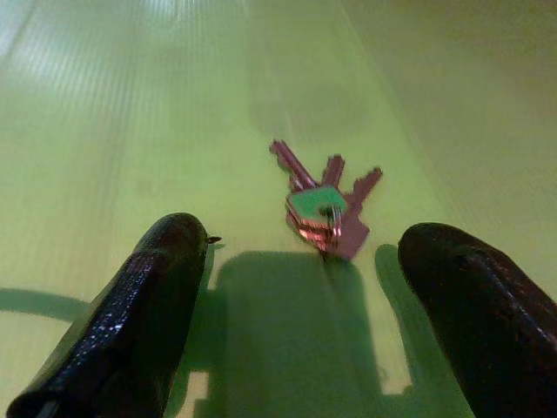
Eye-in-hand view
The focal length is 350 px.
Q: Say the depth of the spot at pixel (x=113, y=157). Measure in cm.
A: about 14 cm
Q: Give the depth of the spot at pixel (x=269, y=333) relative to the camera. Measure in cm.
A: about 10 cm
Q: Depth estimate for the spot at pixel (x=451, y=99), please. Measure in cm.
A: about 19 cm
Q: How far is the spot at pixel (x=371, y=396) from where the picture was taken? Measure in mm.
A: about 95 mm
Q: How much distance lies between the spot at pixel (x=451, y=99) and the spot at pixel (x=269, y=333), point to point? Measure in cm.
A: about 16 cm
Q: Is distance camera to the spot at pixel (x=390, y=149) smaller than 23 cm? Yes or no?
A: yes
